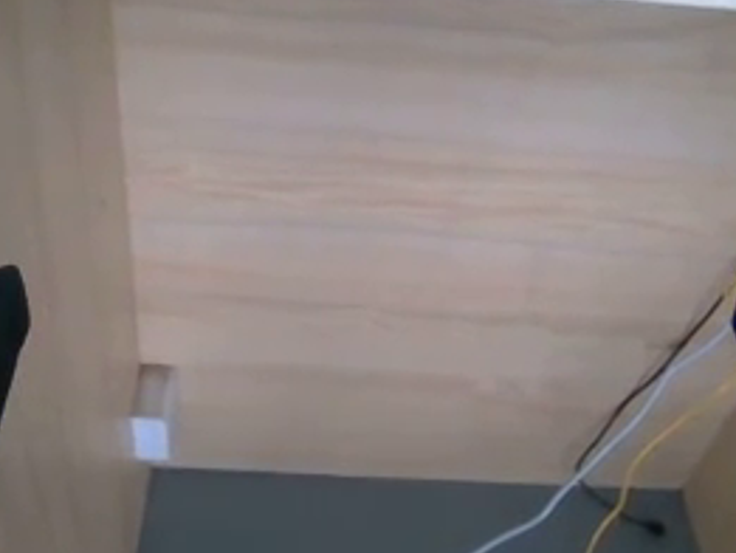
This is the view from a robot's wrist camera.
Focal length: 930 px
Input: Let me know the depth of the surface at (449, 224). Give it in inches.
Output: 38.9 inches
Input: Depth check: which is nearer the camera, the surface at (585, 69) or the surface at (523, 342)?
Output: The surface at (585, 69)
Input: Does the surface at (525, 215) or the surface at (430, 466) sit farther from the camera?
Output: The surface at (430, 466)
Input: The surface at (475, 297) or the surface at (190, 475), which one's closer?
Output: The surface at (475, 297)
